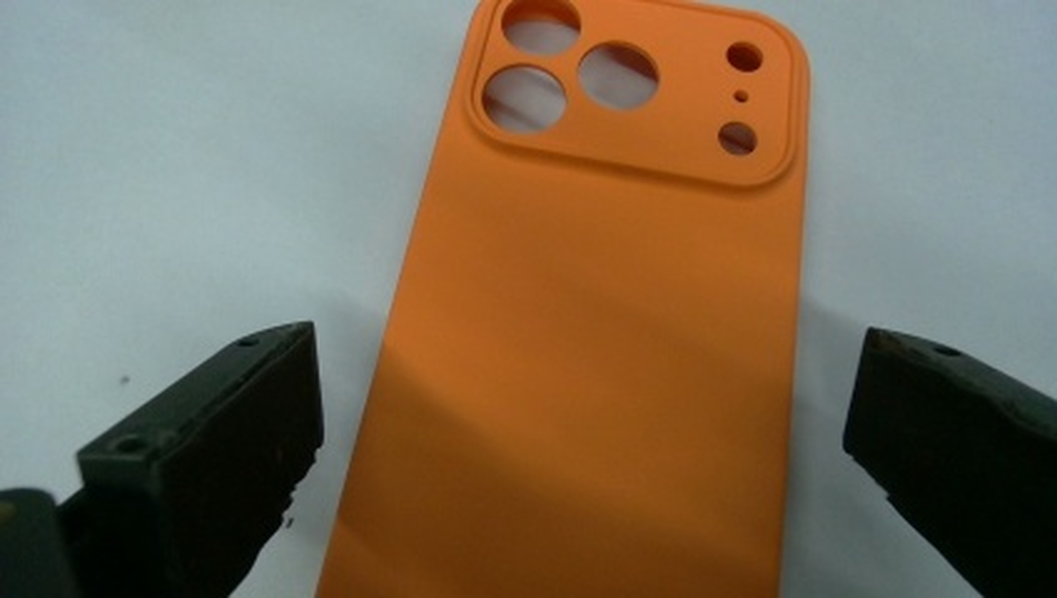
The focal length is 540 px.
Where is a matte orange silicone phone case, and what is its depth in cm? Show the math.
Position in the image: (567, 472)
Endpoints: (398, 293), (794, 318)
Apparent size = sqrt((794 - 398)^2 + (318 - 293)^2) = 397 px
True size ≈ 7.4 cm
Depth = focal length * true size / apparent size = 540 * 7.4 / 397 = 10.1 cm
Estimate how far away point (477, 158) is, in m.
0.109
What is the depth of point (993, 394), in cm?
6.3
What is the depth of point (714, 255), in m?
0.104
